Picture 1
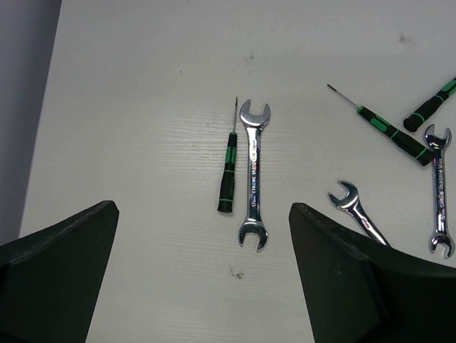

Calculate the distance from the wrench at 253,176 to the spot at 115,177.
Approximately 0.17 m.
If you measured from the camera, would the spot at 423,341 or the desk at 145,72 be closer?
Pretty sure it's the spot at 423,341.
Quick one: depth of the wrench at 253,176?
Roughly 0.37 m.
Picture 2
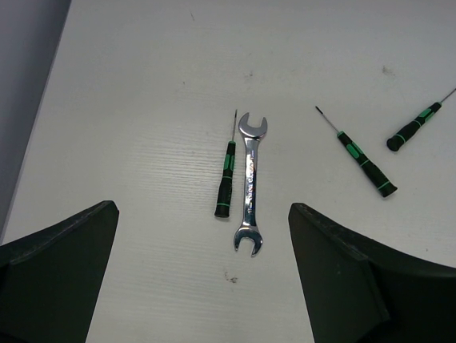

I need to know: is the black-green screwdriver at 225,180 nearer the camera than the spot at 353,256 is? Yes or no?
No.
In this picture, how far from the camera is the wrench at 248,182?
Maybe 0.39 m.
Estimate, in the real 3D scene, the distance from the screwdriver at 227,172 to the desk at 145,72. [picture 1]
Best guess: 0.18 m.
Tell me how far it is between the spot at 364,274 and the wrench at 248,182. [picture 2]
Around 0.31 m.
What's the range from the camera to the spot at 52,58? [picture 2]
I'd estimate 0.45 m.
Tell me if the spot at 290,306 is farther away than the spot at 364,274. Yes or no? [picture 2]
Yes.
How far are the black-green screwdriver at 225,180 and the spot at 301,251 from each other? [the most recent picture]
Approximately 0.25 m.
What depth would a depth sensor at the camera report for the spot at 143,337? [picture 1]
About 0.35 m.
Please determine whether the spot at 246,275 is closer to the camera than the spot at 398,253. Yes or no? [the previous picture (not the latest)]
No.
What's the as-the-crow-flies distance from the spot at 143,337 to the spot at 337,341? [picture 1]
I'd say 0.32 m.
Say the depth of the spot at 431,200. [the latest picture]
It's roughly 0.39 m from the lens.
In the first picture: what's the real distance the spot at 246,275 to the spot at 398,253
My estimate is 0.28 m.
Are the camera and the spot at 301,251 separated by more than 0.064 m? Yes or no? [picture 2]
Yes.
